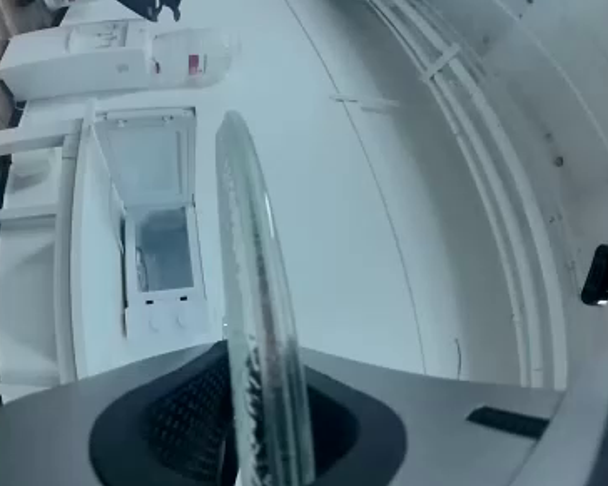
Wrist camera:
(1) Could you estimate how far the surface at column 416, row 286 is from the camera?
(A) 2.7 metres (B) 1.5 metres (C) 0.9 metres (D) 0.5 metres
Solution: B
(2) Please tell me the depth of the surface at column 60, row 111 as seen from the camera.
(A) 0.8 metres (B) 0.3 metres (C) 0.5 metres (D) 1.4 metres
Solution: A
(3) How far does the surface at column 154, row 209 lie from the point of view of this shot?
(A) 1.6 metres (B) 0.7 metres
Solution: B
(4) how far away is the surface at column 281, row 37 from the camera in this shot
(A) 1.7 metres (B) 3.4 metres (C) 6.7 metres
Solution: A
